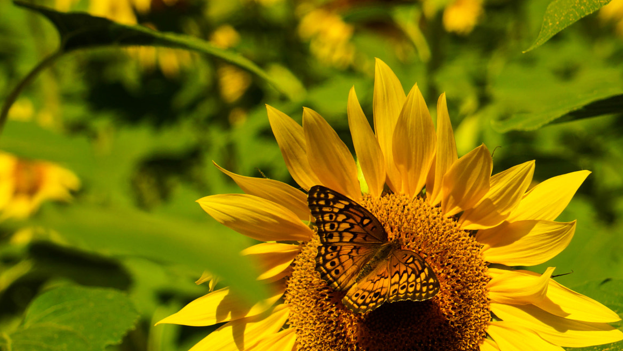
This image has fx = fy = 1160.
Input: Tell me the distance from the viewpoint to the green leaf at (131,37).
Output: Approx. 0.530 m.
Input: What distance separates the green leaf at (131,37) from the sunflower center disc at (403,325)?
Output: Approx. 0.188 m.
Input: How far is the sunflower center disc at (403,325) from me, looking through this camera?
Output: Approx. 0.443 m.
